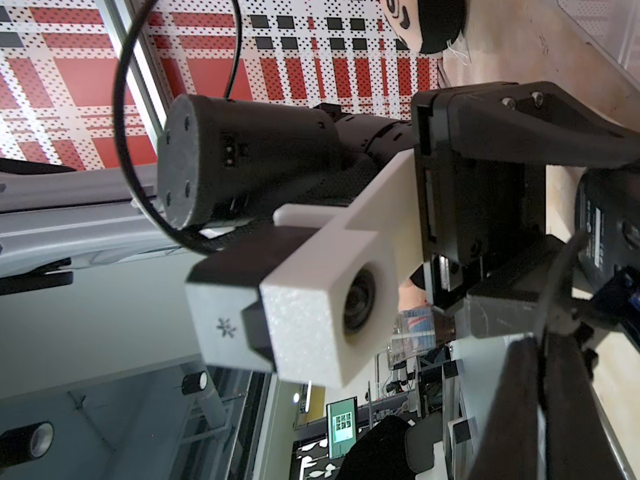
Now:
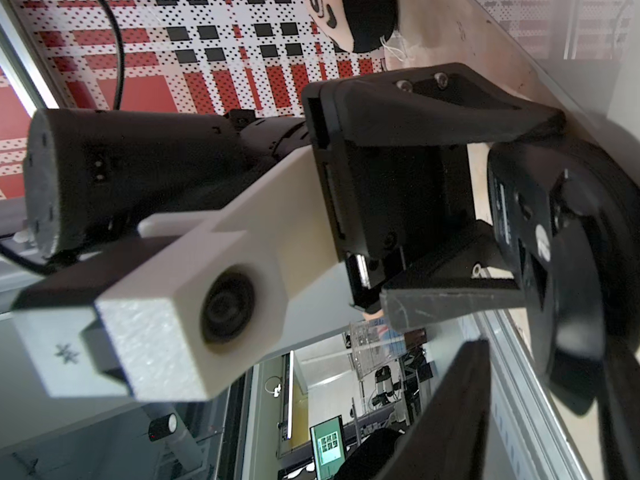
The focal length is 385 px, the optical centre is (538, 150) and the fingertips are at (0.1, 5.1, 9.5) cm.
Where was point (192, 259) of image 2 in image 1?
[336, 255]
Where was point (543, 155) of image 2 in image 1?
out of view
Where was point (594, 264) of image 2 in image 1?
out of view
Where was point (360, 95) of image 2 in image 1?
[474, 110]
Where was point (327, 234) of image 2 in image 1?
[417, 234]
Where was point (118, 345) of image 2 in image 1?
[272, 327]
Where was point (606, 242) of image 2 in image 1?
out of view
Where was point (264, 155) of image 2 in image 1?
[358, 152]
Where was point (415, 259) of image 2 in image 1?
[494, 268]
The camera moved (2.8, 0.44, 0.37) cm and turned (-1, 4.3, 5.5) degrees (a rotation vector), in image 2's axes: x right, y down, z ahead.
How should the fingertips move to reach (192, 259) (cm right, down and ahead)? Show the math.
In image 1: (336, 255)
Lens distortion: small
Corrected for the turn = (336, 255) rotated by (1, -4.3, -5.5) degrees = (310, 273)
Parallax in x = 310 − 192 = 118 px
Pixels from centre = 310 − 538 = -228 px
Depth = (focal length × move right − pixels from centre × move ahead) / parallax = (385 × 2.8 − (-228) × 0.37) / 118 = (1078 − (-84.36)) / 118 = 1162.36 / 118 = 9.9 cm
Right of the camera ≈ -9.0 cm
Down from the camera ≈ 2.6 cm
From the fingertips = (right, down, depth) − fingertips = (-9.0, 2.6, 9.9) − (0.1, 5.1, 9.5) = (-9.1, -2.5, 0.4) cm
Between the fingers? no
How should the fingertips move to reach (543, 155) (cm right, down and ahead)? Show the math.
In image 1: out of view, so can't triangulate
Estimated depth ≈ 12.3 cm
Right of the camera = (x − centre x) × depth / focal length = (543 − 538) × 12.3 / 385 = 0.2 cm
Down from the camera = (y − centre y) × depth / focal length = (155 − 150) × 12.3 / 385 = 0.2 cm
From the fingertips = (right, down, depth) − fingertips = (0.2, 0.2, 12.3) − (0.1, 5.1, 9.5) = (0.1, -4.9, 2.8) cm
Between the fingers? no
